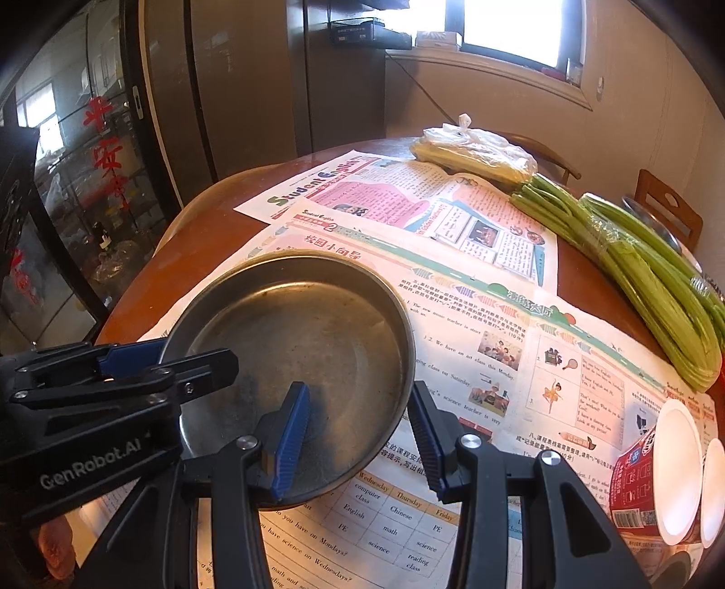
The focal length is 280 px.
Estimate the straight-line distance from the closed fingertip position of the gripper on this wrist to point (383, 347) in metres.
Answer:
0.03

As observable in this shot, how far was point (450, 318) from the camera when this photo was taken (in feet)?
0.67

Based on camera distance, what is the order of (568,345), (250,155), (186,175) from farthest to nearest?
1. (186,175)
2. (250,155)
3. (568,345)

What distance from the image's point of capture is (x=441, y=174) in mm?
372

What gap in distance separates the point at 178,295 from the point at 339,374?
7.38 inches

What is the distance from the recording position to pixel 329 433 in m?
0.12

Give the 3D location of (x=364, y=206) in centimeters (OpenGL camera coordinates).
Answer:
(0.7, 12.7, -30.3)

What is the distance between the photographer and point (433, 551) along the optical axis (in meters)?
0.10

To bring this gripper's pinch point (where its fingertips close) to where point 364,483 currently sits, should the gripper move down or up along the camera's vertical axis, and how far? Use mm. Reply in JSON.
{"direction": "down", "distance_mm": 55}

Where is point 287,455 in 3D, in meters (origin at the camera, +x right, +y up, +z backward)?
(-0.022, -0.043, -0.078)

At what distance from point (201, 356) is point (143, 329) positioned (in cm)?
15.4

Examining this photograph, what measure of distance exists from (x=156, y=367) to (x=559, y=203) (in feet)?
1.43

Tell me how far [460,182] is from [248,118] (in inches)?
29.05

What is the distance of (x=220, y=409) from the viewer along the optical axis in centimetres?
13.1

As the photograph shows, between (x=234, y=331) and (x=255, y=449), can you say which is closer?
(x=255, y=449)

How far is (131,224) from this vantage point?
114.0 cm

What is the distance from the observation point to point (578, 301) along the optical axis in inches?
8.67

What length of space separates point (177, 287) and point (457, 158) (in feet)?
1.36

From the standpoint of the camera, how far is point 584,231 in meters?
0.26

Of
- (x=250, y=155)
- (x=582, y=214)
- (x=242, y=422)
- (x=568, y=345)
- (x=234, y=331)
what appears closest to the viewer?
(x=242, y=422)

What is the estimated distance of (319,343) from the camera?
15.2 cm

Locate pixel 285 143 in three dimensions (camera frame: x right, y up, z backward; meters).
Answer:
(-0.222, 0.523, -0.698)

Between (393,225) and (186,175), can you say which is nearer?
(393,225)

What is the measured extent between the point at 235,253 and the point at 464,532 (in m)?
0.28

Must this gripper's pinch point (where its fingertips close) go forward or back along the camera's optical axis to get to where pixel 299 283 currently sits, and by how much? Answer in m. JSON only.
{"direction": "forward", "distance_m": 0.044}

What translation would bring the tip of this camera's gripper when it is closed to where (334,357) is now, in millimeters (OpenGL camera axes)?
(-14, 15, -17)

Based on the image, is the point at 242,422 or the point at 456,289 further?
the point at 456,289
